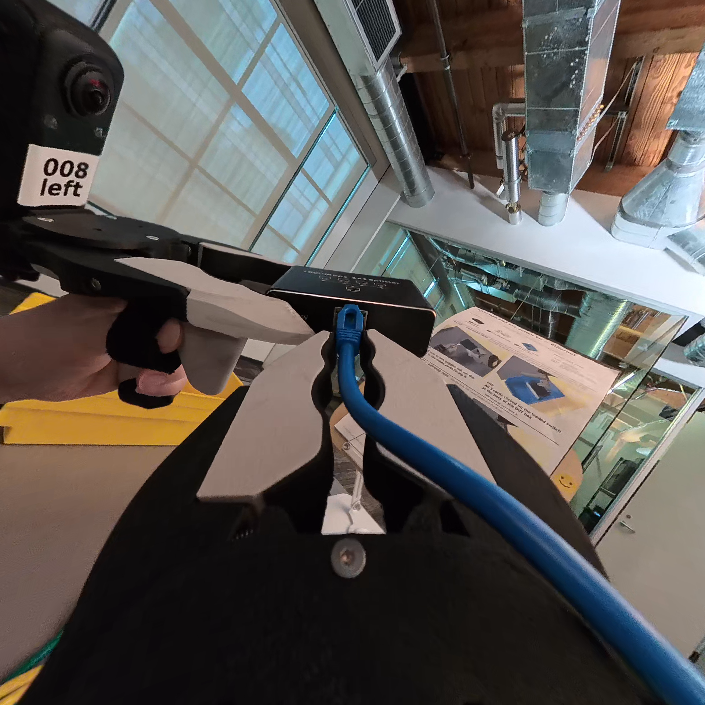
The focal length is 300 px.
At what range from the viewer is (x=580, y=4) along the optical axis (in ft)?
4.201

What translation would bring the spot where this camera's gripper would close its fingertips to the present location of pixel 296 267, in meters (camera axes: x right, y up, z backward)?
(-0.031, 0.043, -0.028)

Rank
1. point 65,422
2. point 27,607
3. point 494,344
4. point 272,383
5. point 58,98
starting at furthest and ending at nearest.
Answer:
point 494,344
point 65,422
point 27,607
point 58,98
point 272,383

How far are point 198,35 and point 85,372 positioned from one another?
10.127 feet

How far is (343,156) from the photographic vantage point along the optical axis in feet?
10.792

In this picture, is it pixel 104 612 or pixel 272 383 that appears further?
pixel 272 383

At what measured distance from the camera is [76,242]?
13.0 cm

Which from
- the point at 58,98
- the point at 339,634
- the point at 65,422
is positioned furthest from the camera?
the point at 65,422

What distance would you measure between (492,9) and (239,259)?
3.191 metres

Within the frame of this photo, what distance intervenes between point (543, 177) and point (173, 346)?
2869mm

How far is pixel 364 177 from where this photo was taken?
11.490ft

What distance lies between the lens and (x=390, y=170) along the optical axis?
363.7cm

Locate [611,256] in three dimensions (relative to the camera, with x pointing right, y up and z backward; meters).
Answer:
(2.062, 0.768, -2.358)

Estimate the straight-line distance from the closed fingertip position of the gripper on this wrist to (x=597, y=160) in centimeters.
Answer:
366.6

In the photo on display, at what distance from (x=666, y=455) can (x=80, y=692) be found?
4.747m

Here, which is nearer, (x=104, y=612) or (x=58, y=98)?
(x=104, y=612)

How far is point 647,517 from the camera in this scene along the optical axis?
3109 mm

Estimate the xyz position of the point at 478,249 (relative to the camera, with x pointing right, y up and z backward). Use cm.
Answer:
(127.0, 103.3, -297.8)

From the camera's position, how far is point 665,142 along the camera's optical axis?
7.217ft

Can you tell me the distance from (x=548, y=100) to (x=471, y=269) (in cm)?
268.5

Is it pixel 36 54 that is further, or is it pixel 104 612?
pixel 36 54

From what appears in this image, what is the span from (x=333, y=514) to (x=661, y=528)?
4273 millimetres

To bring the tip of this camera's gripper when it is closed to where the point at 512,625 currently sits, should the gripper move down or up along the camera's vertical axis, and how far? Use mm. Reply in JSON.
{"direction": "down", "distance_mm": 46}

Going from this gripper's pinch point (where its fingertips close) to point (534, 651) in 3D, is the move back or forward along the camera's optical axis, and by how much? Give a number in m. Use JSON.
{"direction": "back", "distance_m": 0.105}

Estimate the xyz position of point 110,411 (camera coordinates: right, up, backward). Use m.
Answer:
(-0.296, -0.072, -0.362)

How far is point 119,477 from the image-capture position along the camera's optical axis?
0.357m

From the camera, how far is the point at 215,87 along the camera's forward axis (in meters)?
2.273
